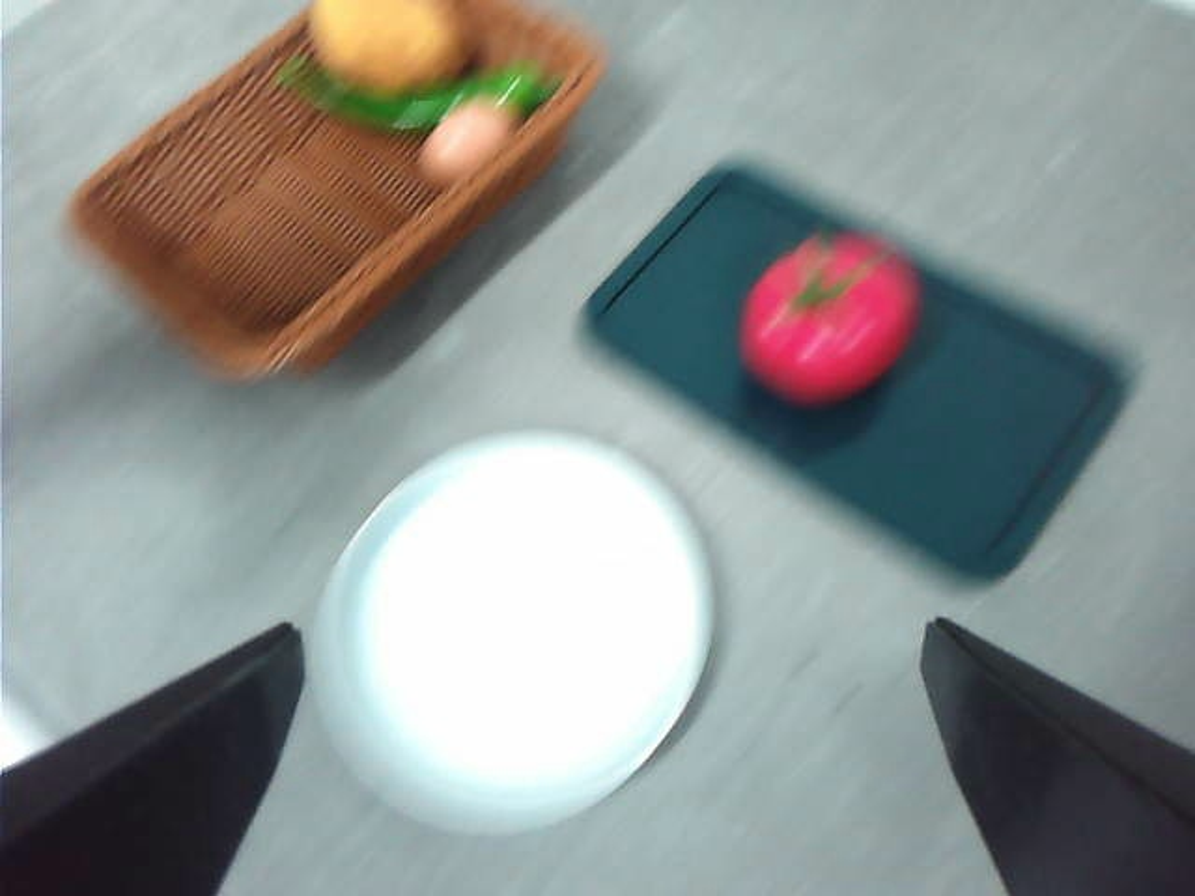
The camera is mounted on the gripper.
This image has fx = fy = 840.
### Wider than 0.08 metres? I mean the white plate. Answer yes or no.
Yes

